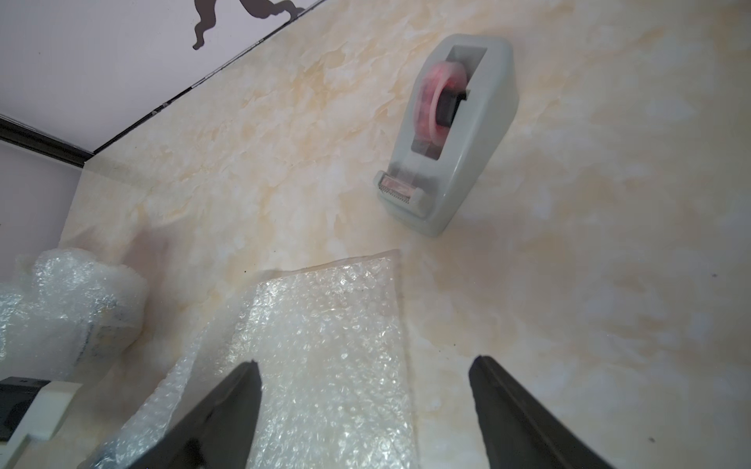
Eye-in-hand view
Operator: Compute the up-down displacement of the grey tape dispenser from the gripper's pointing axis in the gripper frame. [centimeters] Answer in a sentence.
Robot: Viewed through the wrist-mounted camera, the grey tape dispenser is displaced vertically from the gripper's boresight by 6 cm up.
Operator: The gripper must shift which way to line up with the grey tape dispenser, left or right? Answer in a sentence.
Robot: In this image, the grey tape dispenser sits on the gripper's right.
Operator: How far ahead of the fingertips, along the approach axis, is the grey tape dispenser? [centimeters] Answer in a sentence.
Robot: Only counting the approach direction, the grey tape dispenser is forward of the fingertip plane by 11 cm.
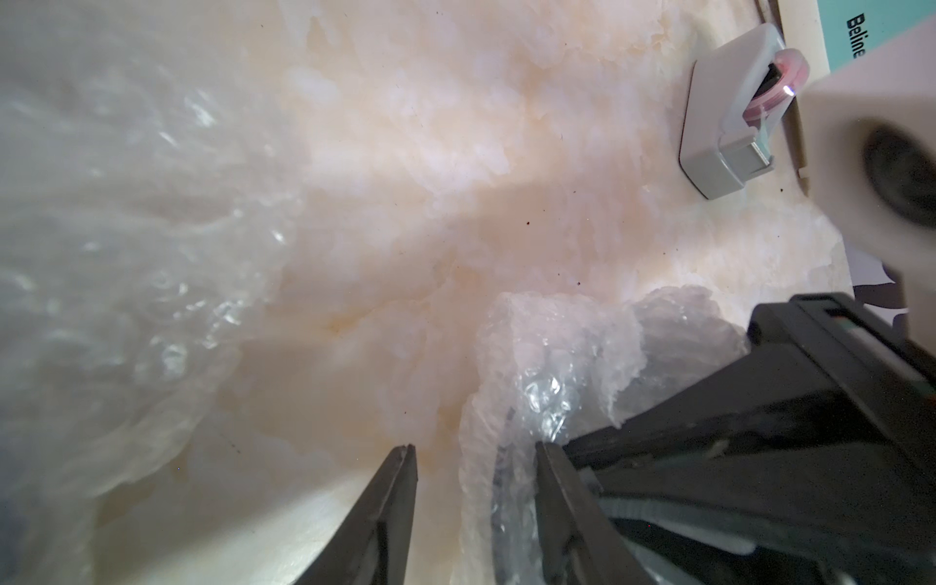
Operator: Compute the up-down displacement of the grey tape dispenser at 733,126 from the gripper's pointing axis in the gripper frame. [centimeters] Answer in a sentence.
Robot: Viewed through the wrist-mounted camera, the grey tape dispenser at 733,126 is displaced vertically from the gripper's boresight by 8 cm up.
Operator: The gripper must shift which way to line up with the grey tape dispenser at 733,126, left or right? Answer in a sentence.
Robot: In this image, the grey tape dispenser at 733,126 sits on the gripper's right.
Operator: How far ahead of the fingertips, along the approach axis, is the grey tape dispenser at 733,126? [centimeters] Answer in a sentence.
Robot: Only counting the approach direction, the grey tape dispenser at 733,126 is forward of the fingertip plane by 19 cm.
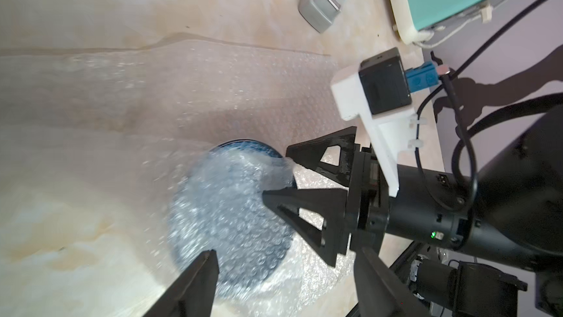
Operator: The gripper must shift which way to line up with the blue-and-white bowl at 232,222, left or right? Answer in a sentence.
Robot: In this image, the blue-and-white bowl at 232,222 sits on the gripper's left.
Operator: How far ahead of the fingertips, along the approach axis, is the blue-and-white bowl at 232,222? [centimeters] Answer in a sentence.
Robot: Only counting the approach direction, the blue-and-white bowl at 232,222 is forward of the fingertip plane by 7 cm.
